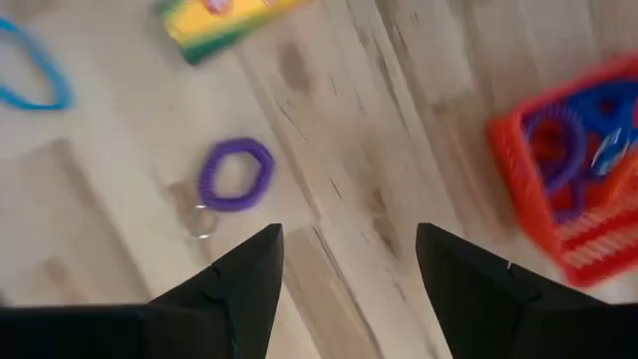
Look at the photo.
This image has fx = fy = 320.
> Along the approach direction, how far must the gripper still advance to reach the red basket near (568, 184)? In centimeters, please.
11 centimeters
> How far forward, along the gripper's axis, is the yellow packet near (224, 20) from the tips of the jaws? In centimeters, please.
12 centimeters
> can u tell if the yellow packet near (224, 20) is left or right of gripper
left
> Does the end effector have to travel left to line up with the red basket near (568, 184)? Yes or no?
no
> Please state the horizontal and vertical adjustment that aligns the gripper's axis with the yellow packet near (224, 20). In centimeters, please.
7 centimeters left and 8 centimeters up
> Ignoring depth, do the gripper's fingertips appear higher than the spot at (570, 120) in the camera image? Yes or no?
no
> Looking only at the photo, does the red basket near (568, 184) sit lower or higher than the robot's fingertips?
higher
